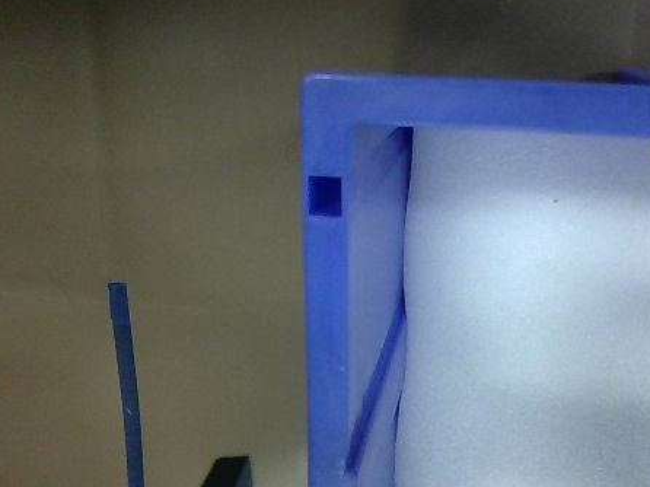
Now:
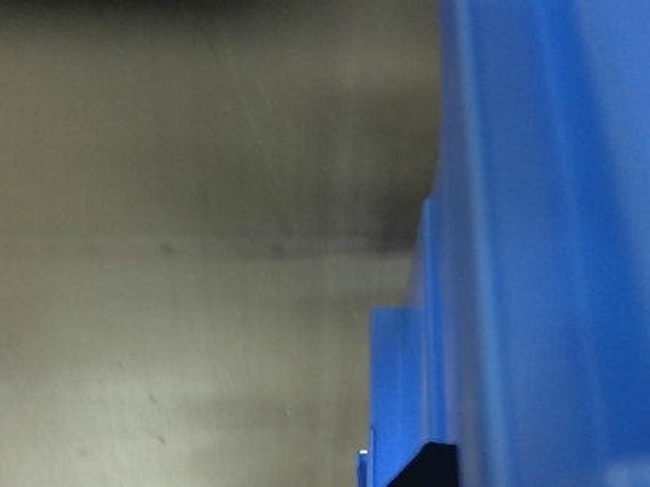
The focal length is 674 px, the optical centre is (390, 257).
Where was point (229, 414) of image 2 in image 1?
out of view
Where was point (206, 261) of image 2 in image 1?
out of view
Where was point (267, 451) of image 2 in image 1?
out of view
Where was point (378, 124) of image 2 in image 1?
out of view
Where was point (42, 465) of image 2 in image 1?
out of view
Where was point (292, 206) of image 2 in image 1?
out of view
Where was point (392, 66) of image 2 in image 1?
out of view
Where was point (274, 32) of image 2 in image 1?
out of view
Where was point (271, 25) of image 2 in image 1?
out of view
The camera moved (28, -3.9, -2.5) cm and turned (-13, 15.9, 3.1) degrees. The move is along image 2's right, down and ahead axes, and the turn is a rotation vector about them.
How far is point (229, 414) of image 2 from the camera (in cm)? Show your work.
In image 1: out of view, so can't triangulate
Depth ≈ 43.8 cm
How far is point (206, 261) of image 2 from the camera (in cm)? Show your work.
In image 1: out of view, so can't triangulate
Depth ≈ 37.8 cm
